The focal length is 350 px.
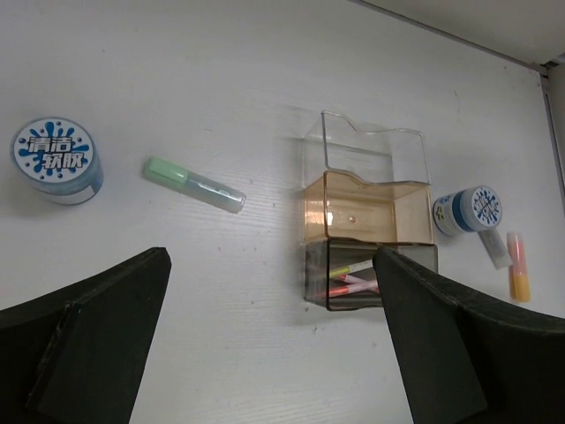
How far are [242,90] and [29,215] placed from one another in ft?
0.921

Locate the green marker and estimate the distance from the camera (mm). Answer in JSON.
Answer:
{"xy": [195, 185], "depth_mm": 391}

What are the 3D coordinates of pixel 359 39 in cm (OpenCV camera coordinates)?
(12.1, -28.8, 55.6)

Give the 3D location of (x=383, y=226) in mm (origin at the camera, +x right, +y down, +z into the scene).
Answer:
(142, 14, 496)

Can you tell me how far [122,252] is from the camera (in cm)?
36.0

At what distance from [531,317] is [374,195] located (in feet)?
1.388

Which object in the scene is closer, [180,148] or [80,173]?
[80,173]

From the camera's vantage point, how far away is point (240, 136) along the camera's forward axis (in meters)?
0.439

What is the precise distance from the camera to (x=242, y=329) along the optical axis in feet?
1.286

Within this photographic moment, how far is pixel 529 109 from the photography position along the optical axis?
69.8 cm

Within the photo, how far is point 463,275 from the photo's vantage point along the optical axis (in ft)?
1.765

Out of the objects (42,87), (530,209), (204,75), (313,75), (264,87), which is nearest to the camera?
(42,87)

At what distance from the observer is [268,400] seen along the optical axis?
1.272ft

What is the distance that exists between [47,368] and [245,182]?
1.193 ft

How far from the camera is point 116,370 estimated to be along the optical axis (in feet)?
0.340

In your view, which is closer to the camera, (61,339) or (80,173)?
(61,339)

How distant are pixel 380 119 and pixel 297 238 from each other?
0.789ft

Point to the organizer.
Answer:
(368, 181)

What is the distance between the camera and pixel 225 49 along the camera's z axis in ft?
1.497
